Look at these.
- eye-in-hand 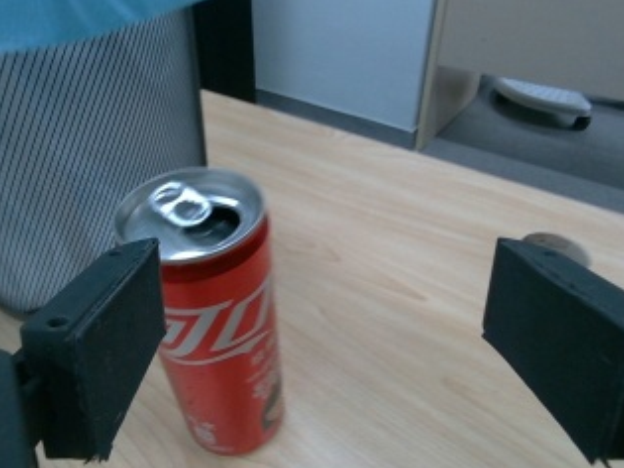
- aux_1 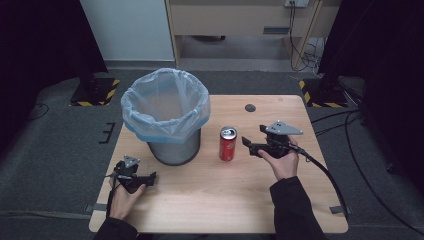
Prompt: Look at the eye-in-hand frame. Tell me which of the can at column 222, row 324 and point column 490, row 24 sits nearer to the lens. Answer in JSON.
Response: {"value": "can at column 222, row 324"}

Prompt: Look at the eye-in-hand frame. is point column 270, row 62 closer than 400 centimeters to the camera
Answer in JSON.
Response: {"value": true}

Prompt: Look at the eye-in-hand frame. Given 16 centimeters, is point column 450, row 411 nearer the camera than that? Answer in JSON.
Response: {"value": false}

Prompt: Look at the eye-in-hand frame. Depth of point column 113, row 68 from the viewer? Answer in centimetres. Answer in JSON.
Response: {"value_cm": 22}

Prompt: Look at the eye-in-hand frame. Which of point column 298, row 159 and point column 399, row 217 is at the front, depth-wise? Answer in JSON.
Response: {"value": "point column 399, row 217"}

